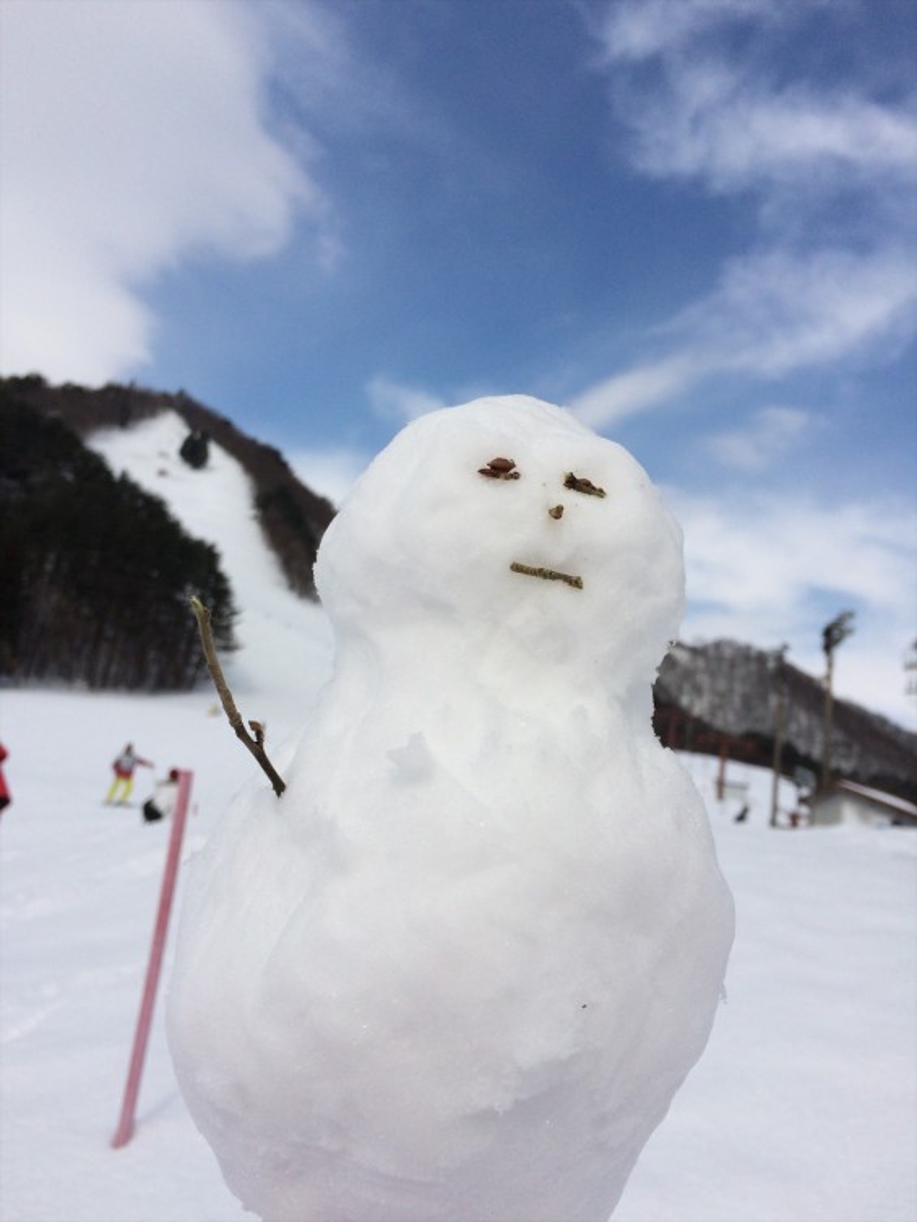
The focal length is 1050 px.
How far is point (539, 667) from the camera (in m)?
0.32
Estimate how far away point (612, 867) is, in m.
0.30
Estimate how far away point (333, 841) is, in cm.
30.4
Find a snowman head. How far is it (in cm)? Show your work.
Position in the image: (508, 542)
Opposite edges: (340, 513), (680, 572)
Apparent size = sqrt((680 - 340)^2 + (572 - 513)^2) = 345 px
Physical size ≈ 10.7 cm
Distance = focal length * physical size / apparent size = 1050 * 10.7 / 345 = 32.6 cm
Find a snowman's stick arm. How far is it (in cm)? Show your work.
Position in the image: (231, 703)
Opposite edges: (192, 598), (278, 796)
Apparent size = sqrt((278 - 192)^2 + (796 - 598)^2) = 216 px
Physical size ≈ 6.4 cm
Distance = focal length * physical size / apparent size = 1050 * 6.4 / 216 = 31.1 cm
